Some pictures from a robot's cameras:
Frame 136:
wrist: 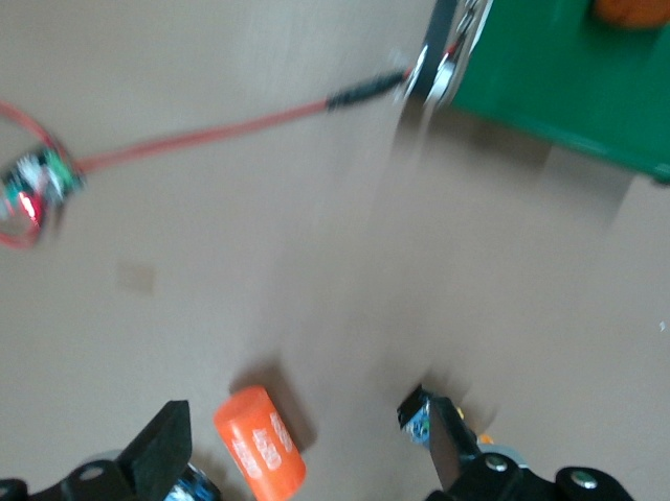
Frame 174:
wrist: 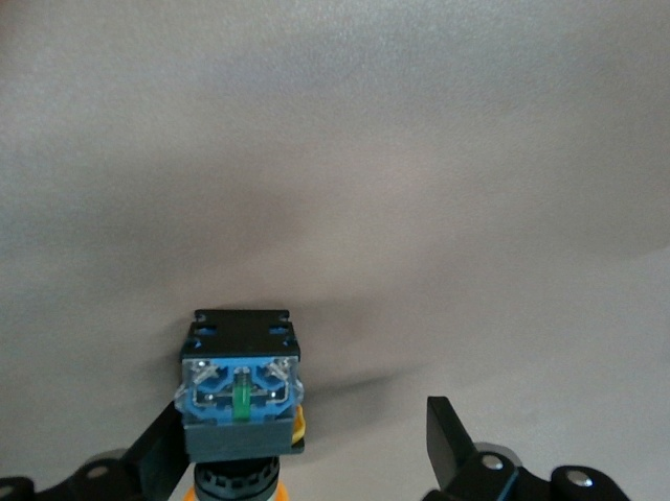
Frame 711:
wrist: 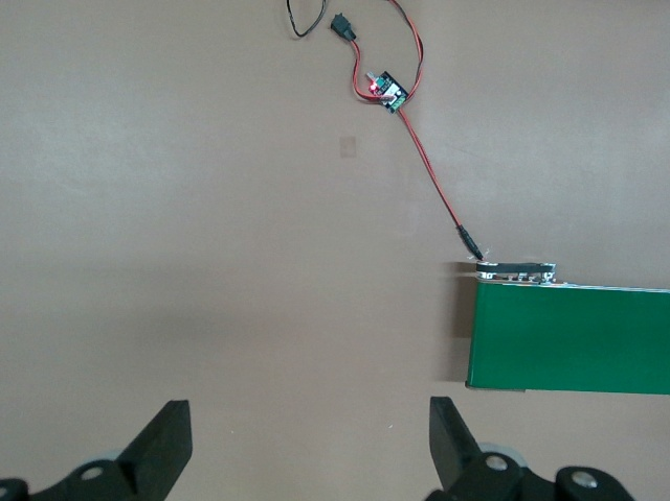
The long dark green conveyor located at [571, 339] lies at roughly 0.555 m from the camera.
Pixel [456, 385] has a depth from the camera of 0.636 m.
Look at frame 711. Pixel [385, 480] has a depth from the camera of 0.654 m.
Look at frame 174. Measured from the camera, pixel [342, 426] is 0.170 m away.
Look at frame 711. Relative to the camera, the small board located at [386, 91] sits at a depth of 0.569 m.
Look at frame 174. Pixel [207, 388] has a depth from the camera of 0.118 m.
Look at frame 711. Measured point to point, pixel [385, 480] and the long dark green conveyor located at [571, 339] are 0.363 m apart.
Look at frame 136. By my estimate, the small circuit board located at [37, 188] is 0.293 m from the camera.
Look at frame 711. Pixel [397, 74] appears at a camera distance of 0.574 m.
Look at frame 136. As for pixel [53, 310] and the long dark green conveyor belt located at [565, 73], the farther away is pixel [53, 310].
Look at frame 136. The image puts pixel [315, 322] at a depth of 0.332 m.
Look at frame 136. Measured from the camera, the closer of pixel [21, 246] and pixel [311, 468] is pixel [21, 246].
